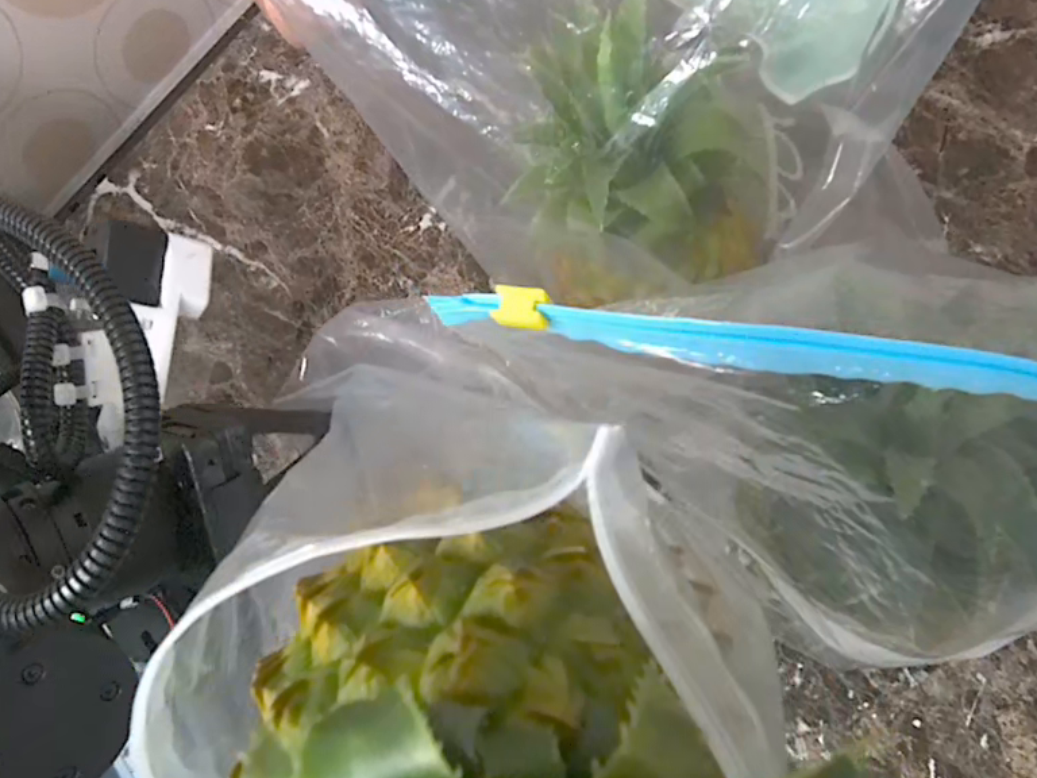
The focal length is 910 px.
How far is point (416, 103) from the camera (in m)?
0.339
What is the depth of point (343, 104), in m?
0.641
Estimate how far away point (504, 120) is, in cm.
34.0
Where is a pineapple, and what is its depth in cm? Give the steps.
Position in the image: (651, 158)
Opposite edges: (605, 9), (663, 268)
Apparent span = √((663 - 605)² + (268 - 9)²) = 265 px
True span ≈ 10.1 cm
Distance from the camera = focal length · true span / apparent span = 910 · 10.1 / 265 = 34.7 cm
